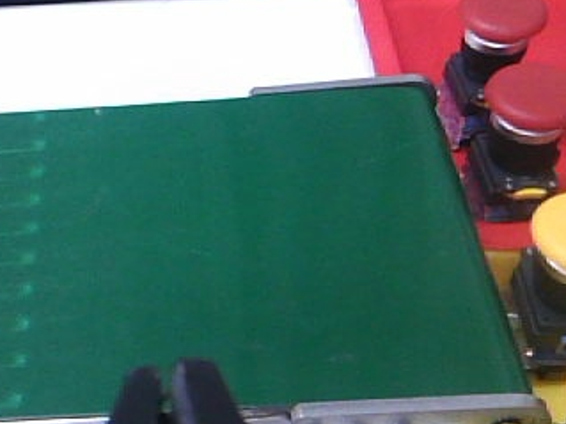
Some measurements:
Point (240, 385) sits 28.6 cm from the camera.
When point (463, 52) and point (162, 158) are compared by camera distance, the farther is point (463, 52).
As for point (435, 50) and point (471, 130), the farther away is point (435, 50).
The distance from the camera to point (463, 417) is 28.6 cm.
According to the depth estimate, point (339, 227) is 33.1 cm from the camera.
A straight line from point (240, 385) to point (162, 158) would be 10.7 cm long.
